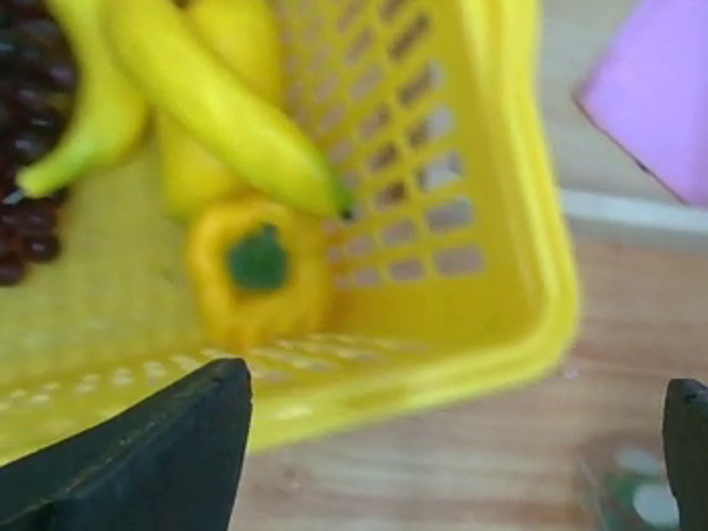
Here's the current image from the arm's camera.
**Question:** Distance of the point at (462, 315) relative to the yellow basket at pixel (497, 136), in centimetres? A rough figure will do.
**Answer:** 7 centimetres

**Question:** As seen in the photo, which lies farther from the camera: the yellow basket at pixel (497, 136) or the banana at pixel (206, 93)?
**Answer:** The banana

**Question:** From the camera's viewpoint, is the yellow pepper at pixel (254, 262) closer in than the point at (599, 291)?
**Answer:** Yes

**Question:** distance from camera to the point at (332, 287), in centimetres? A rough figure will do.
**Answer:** 39 centimetres

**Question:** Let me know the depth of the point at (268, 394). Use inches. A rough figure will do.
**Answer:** 9 inches

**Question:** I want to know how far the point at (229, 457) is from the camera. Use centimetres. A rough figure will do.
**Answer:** 14 centimetres

